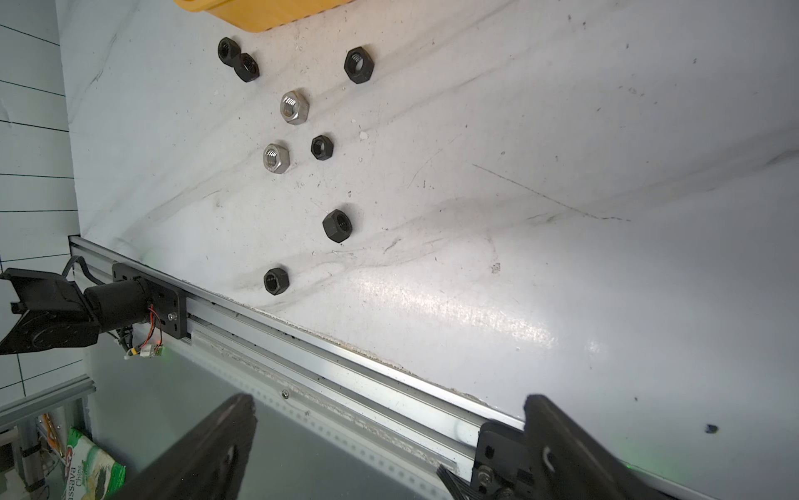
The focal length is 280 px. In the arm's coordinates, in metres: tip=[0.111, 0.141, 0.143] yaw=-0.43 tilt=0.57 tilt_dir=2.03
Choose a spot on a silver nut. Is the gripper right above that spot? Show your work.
Silver nut: pixel (292, 103)
Spot straight below the gripper: (468, 302)
Gap right in the image ≈ -0.165 m
Gap up in the image ≈ 0.158 m
Image right, in the arm's axes = (cos(yaw), sin(yaw)) = (cos(-0.43), sin(-0.43)) = (0.909, -0.417)
Image up, in the arm's axes = (-sin(yaw), cos(yaw)) = (0.417, 0.909)
Move = gap right × image right + gap up × image up = -0.165 × (0.909, -0.417) + 0.158 × (0.417, 0.909) = (-0.084, 0.212) m
Goal = tip + move = (0.111, 0.141) + (-0.084, 0.212) = (0.027, 0.353) m
Length of the move = √((-0.084)² + 0.212²) = 0.228 m
Lined up (within 0.02 m)? 0.228 ≥ 0.02, so no
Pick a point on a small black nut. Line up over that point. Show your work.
Small black nut: pixel (276, 278)
Spot straight below the gripper: (468, 302)
Gap right in the image ≈ -0.200 m
Gap up in the image ≈ -0.001 m
Image right, in the arm's axes = (cos(yaw), sin(yaw)) = (cos(-0.43), sin(-0.43)) = (0.909, -0.417)
Image up, in the arm's axes = (-sin(yaw), cos(yaw)) = (0.417, 0.909)
Move = gap right × image right + gap up × image up = -0.200 × (0.909, -0.417) + (-0.001) × (0.417, 0.909) = (-0.182, 0.082) m
Goal = tip + move = (0.111, 0.141) + (-0.182, 0.082) = (-0.071, 0.223) m
Length of the move = √((-0.182)² + 0.082²) = 0.200 m
Lined up to begin with (within 0.02 m)? 0.200 ≥ 0.02, so no
